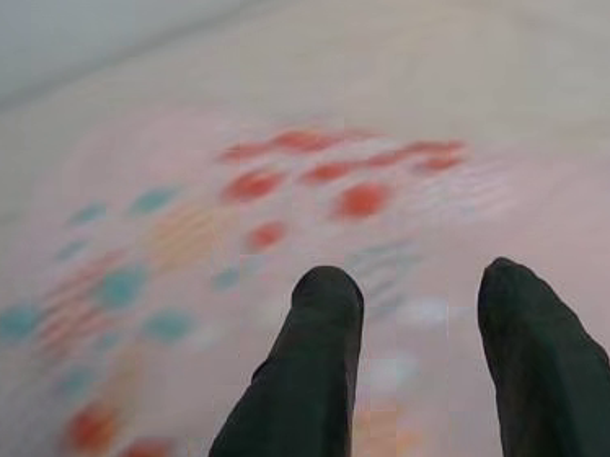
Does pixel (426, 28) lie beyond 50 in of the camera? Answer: no
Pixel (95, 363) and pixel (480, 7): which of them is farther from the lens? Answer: pixel (480, 7)
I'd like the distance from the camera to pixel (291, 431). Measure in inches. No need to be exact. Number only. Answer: 3
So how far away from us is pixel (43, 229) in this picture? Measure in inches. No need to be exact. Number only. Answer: 18
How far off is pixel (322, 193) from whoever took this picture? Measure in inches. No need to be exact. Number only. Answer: 17
